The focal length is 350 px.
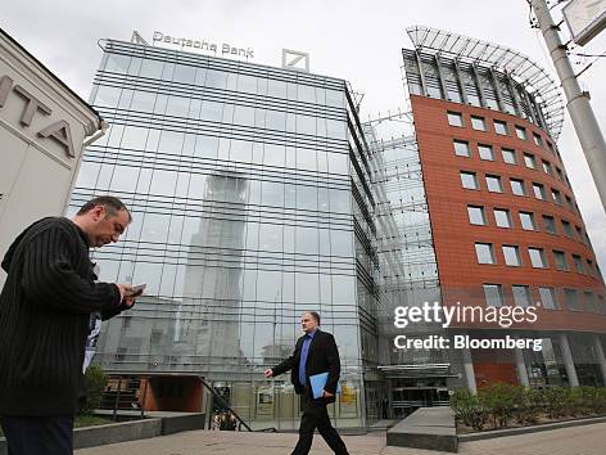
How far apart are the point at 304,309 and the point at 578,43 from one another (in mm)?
18590

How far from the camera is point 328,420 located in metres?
4.07

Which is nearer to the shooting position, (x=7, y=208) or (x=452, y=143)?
(x=7, y=208)

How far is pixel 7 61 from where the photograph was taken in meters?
8.92

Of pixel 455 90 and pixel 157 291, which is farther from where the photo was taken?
pixel 455 90

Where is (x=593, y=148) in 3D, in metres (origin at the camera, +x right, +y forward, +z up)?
(5.04, 6.09, 1.36)

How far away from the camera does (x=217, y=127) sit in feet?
85.2

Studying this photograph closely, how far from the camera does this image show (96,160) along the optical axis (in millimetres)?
22934

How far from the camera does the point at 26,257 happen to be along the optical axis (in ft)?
5.76

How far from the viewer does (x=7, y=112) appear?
8.78 metres

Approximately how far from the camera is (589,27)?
6.28 metres

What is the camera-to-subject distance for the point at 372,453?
237 inches

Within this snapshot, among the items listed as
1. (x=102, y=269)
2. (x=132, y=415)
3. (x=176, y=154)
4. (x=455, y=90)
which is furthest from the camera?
(x=455, y=90)

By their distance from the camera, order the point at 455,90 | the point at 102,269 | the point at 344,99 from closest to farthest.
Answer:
the point at 102,269 → the point at 344,99 → the point at 455,90

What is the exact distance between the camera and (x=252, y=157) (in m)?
25.7

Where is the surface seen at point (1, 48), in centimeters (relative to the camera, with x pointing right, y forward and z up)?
(-725, 877, 431)

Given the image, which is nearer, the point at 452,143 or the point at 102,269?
the point at 102,269

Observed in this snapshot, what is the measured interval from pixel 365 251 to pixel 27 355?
28035 millimetres

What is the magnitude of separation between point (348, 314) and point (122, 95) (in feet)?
70.8

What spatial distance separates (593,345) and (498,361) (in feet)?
34.4

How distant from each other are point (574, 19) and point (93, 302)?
8781 millimetres

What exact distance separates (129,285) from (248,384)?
793 inches

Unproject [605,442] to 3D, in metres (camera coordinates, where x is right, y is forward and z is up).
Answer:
(5.86, 6.64, -4.17)
